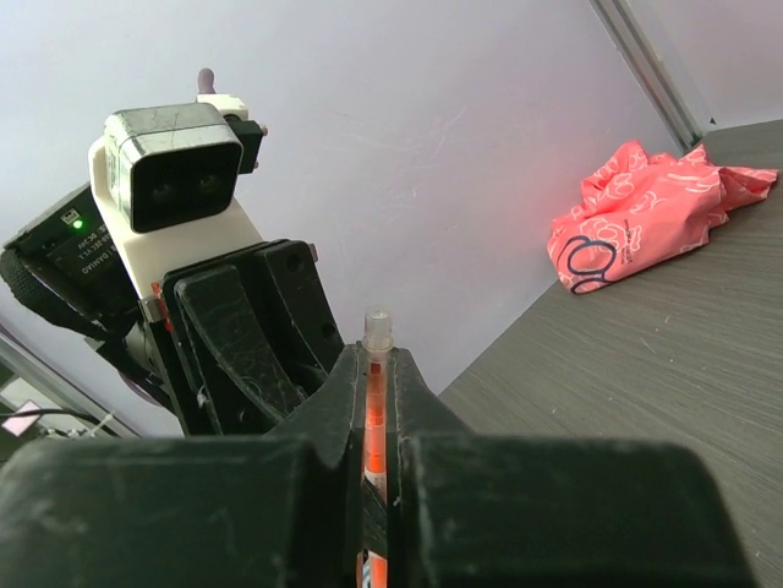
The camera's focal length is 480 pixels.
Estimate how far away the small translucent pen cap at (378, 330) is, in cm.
13.6
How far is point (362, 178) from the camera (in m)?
0.744
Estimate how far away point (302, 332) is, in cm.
19.5
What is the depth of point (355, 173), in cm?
74.0
